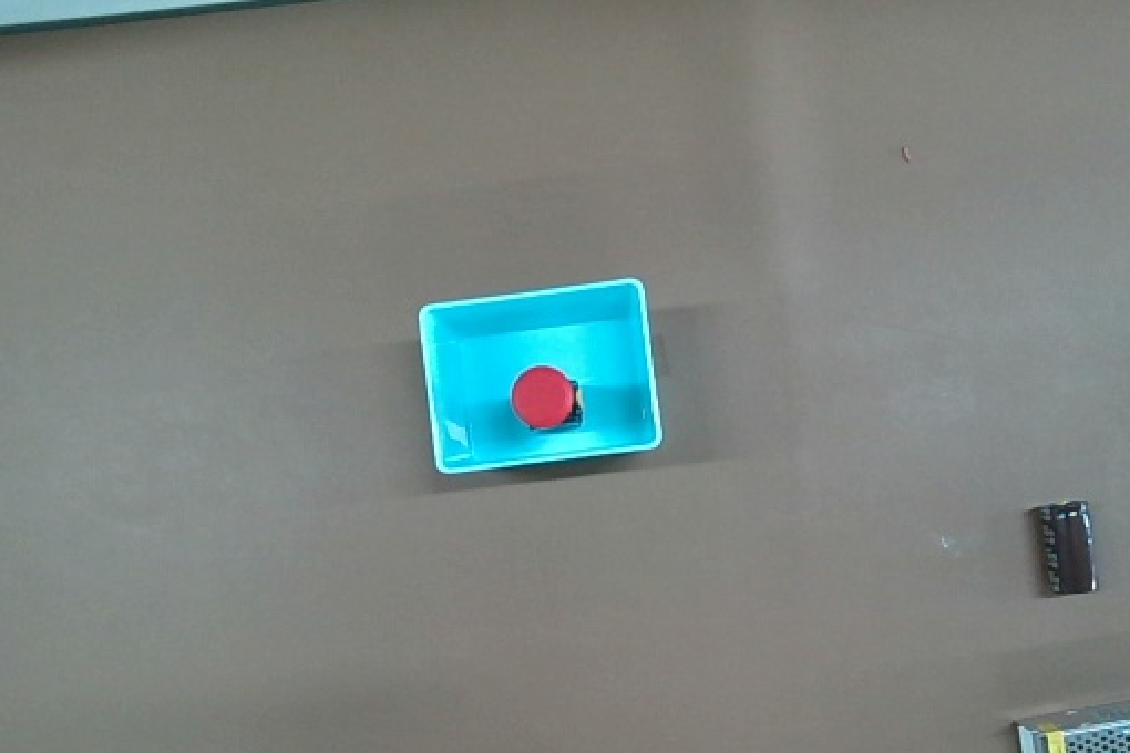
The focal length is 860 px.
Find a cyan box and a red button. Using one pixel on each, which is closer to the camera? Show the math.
Cyan box: at (461, 401), depth ≈ 59.9 cm
Red button: at (543, 397), depth ≈ 53.1 cm
Compare the depths: 53.1 < 59.9
Answer: red button
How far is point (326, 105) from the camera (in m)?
0.617
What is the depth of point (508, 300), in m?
0.542
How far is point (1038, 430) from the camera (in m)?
0.599
